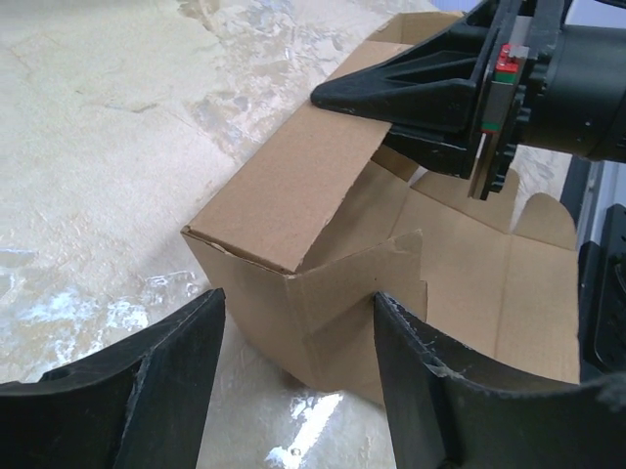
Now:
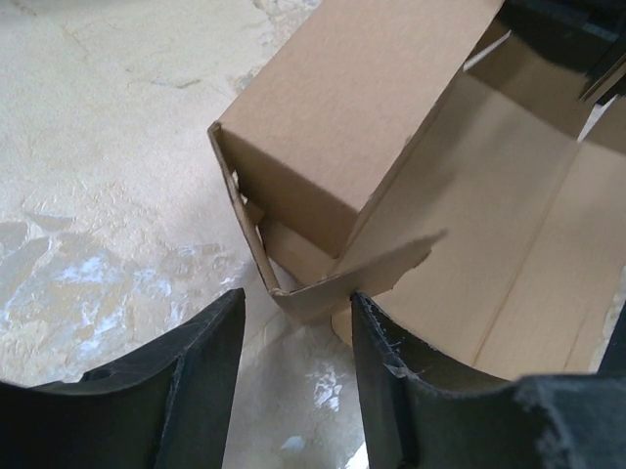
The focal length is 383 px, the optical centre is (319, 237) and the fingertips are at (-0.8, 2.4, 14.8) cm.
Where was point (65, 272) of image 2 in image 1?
[32, 310]
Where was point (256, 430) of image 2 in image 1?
[241, 446]
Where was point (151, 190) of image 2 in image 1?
[116, 220]
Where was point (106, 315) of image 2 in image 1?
[82, 351]
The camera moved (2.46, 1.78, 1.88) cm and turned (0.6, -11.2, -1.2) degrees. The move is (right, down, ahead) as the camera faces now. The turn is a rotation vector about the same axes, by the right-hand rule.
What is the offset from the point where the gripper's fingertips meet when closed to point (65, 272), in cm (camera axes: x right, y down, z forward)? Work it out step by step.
Same point in image 1: (32, 310)
Lens distortion: small
With the camera's turn undone = (32, 310) rotated by (-0.6, 11.2, 1.2) degrees = (133, 301)
Parallax in x = 133 - 65 = 68 px
Pixels from centre = 133 - 319 = -186 px
Depth = (focal length · move right - pixels from centre · move ahead) / parallax = (383 · 2.46 - (-186) · 1.88) / 68 = (942.18 - (-349.68)) / 68 = 1291.86 / 68 = 19.0 cm
Right of the camera ≈ -12.8 cm
Down from the camera ≈ 1.7 cm
From the fingertips = (right, down, depth) - fingertips = (-12.8, 1.7, 19.0) - (-0.8, 2.4, 14.8) = (-12.0, -0.7, 4.2) cm
Between the fingers? no
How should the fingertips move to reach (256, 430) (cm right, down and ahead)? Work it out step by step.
Same point in image 1: (241, 446)
Lens distortion: small
With the camera's turn undone = (241, 446) rotated by (-0.6, 11.2, 1.2) degrees = (312, 446)
Parallax in x = 312 - 256 = 56 px
Pixels from centre = 312 - 319 = -7 px
Depth = (focal length · move right - pixels from centre · move ahead) / parallax = (383 · 2.46 - (-7) · 1.88) / 56 = (942.18 - (-13.16)) / 56 = 955.34 / 56 = 17.1 cm
Right of the camera = (x - centre x) · depth / focal length = (256 - 319) · 17.1 / 383 = -2.8 cm
Down from the camera = (y - centre y) · depth / focal length = (430 - 237) · 17.1 / 383 = 8.6 cm
From the fingertips = (right, down, depth) - fingertips = (-2.8, 8.6, 17.1) - (-0.8, 2.4, 14.8) = (-2.0, 6.2, 2.3) cm
Between the fingers? no
